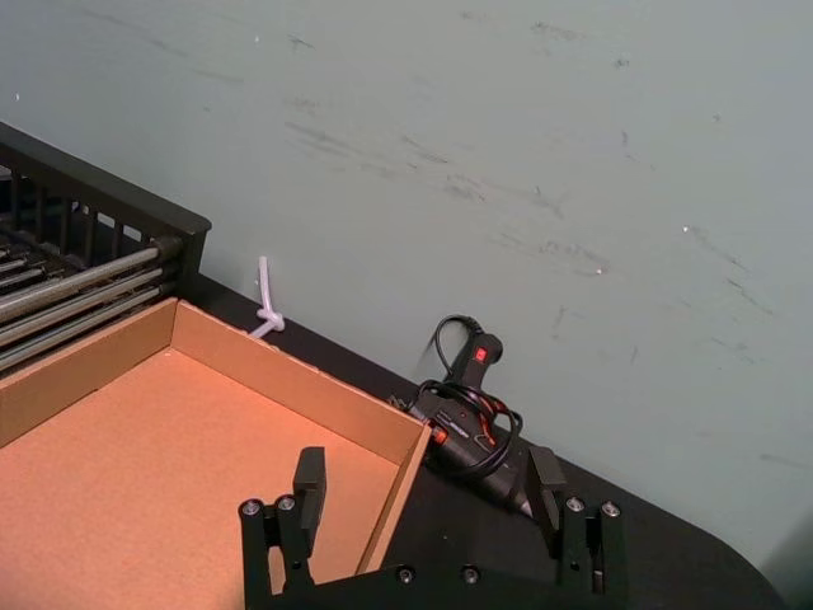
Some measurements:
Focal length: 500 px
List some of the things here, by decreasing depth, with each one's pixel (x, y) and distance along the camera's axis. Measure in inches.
- black metal roller rack: [84, 247], 15.4 in
- black heat gun: [475, 444], 13.2 in
- cardboard box: [130, 454], 10.7 in

